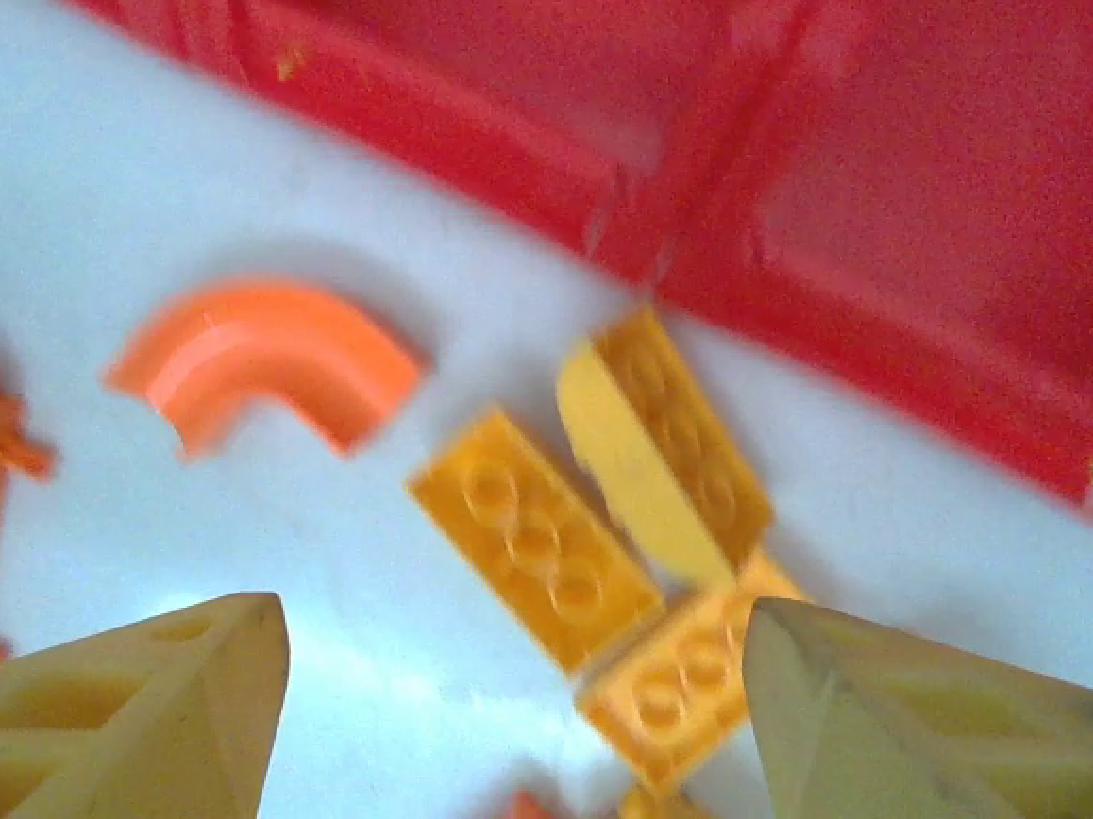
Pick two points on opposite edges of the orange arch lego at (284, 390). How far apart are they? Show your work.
Actual size ≈ 5.9 cm
Edge pixels: (186, 298), (349, 452)
Apparent size = √((349 - 186)² + (452 - 298)²) = 224 px
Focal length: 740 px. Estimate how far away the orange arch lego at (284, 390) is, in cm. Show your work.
Distance from the camera = focal length × actual size / apparent size = 740 × 5.9 / 224 = 19.5 cm
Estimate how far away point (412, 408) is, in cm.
20.6
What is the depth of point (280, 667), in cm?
9.3
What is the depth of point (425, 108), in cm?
15.9
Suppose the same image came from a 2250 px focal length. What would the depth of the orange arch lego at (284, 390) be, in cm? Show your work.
Distance from the camera = focal length × actual size / apparent size = 2250 × 5.9 / 224 = 59.3 cm
